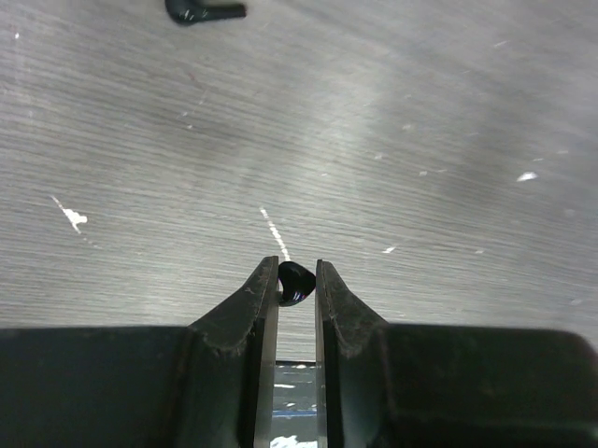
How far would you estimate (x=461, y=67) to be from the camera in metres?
0.194

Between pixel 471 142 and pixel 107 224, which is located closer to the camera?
pixel 107 224

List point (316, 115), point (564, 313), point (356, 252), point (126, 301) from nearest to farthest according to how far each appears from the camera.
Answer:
point (316, 115) < point (126, 301) < point (356, 252) < point (564, 313)

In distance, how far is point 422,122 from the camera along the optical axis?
0.206 metres

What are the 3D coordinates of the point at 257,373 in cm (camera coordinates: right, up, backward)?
(-0.8, -2.7, -6.6)

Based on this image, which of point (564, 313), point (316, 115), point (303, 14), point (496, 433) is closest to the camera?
point (496, 433)

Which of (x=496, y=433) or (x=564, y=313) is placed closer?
(x=496, y=433)

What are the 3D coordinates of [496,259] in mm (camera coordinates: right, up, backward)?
(155, -27, -286)

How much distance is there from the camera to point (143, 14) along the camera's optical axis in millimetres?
148

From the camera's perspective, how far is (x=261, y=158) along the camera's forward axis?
0.635 ft

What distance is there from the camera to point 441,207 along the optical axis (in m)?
0.243

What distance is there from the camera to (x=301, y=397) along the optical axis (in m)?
0.317

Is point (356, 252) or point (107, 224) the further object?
point (356, 252)

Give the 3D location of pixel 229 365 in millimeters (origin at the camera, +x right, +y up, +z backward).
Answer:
(-9, -18, -46)

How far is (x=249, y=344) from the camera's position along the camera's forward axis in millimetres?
63

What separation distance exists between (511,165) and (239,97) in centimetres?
18.2

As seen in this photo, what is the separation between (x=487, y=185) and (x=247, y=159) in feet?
0.528

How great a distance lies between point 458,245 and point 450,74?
12.4 cm

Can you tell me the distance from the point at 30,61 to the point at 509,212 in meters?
0.291

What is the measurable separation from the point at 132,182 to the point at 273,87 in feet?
0.278

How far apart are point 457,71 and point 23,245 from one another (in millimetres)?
245

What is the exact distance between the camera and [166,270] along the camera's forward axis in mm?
216

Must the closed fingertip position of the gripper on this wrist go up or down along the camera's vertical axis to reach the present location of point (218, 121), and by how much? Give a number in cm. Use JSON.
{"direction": "up", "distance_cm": 6.7}

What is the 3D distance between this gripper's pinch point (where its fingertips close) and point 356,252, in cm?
10.4

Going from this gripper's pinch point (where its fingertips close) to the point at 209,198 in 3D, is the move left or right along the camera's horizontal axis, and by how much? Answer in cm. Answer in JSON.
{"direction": "left", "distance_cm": 4.6}

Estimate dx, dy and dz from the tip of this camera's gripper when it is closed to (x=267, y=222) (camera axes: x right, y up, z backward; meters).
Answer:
(-0.016, 0.019, -0.066)

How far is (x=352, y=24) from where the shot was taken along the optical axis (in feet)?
0.557
